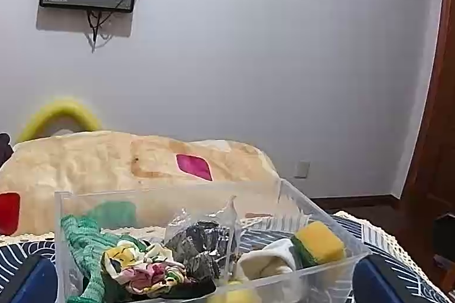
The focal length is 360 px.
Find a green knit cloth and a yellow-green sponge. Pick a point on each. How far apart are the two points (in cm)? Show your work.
Green knit cloth: pixel (88, 253), depth ≈ 24.6 cm
Yellow-green sponge: pixel (318, 244), depth ≈ 27.7 cm
Offset in the image plane ≈ 17.5 cm
Depth offset = 27.7 − 24.6 = 3.1 cm
Distance = √(offset in the image plane² + depth offset²) = √(17.5² + 3.1²) = 17.8 cm
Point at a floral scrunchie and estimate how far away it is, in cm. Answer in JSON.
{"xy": [141, 267], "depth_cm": 21.3}
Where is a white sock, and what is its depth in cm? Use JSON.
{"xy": [268, 261], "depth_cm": 29.3}
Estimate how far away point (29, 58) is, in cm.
137.4
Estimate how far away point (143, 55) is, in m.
1.534
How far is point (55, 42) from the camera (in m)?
1.391
